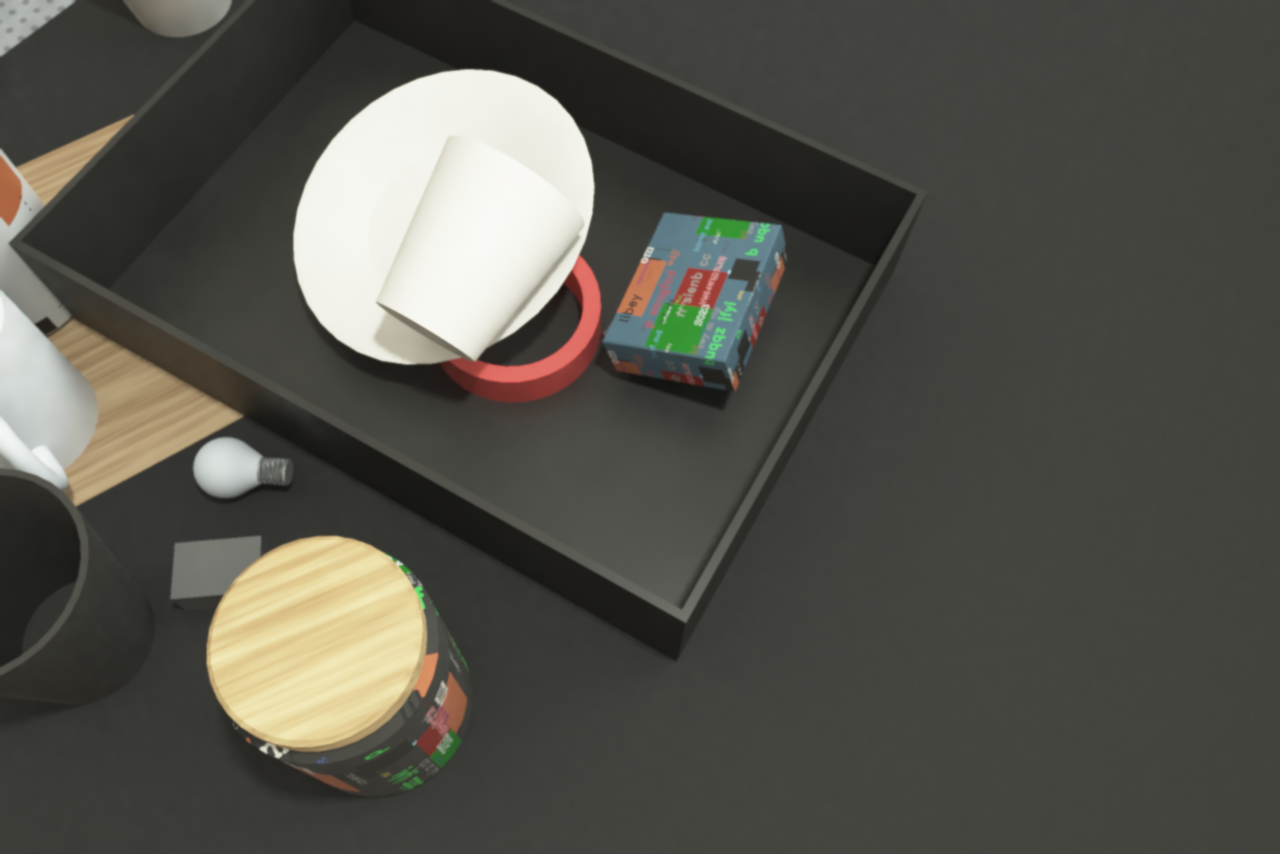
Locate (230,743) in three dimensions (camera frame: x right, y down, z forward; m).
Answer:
(-0.192, 0.149, 0.513)

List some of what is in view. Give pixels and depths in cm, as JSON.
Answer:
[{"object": "block", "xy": [211, 568], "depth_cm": 52.7}, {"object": "bulb", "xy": [237, 468], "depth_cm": 54.2}]

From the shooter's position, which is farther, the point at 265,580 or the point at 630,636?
the point at 630,636

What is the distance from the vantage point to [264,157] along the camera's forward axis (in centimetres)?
65.0

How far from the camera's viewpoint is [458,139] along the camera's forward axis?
503 millimetres

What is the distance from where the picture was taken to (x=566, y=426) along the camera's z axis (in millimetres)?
581

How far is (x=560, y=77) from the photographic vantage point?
63.5 cm

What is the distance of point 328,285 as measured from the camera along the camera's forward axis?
584mm

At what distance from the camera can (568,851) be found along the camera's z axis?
0.496 metres

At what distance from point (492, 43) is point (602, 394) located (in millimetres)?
224

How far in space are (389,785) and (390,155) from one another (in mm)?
334

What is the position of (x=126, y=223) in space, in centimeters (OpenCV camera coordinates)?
(-28.1, -11.2, 59.8)

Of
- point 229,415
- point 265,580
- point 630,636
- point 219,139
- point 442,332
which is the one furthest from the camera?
point 219,139

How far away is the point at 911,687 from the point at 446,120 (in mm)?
386

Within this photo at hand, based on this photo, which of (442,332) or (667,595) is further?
(667,595)

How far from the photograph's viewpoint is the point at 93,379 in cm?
59.0

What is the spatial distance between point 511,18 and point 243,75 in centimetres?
15.8

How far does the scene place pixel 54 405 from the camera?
53.8 cm
